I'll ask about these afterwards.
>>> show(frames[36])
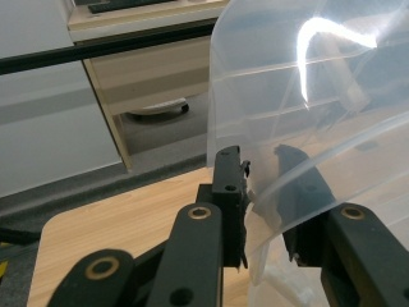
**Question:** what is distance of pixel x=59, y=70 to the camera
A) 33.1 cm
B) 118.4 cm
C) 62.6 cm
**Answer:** B

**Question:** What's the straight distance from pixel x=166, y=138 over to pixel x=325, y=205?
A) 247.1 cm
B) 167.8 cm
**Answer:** B

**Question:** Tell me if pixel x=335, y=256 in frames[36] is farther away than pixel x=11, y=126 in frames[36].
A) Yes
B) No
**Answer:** B

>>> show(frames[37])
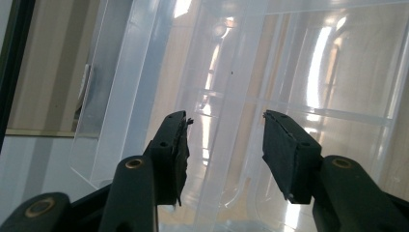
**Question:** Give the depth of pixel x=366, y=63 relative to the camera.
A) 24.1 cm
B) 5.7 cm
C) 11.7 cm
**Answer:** A

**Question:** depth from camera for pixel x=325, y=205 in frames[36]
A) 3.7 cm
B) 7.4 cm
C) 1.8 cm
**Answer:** B

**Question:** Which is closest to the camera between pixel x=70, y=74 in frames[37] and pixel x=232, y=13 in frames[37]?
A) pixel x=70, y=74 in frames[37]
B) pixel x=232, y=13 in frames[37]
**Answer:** B

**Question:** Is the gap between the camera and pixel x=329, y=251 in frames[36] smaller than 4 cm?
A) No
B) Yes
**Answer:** A

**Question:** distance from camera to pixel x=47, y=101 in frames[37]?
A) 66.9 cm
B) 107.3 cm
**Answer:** B

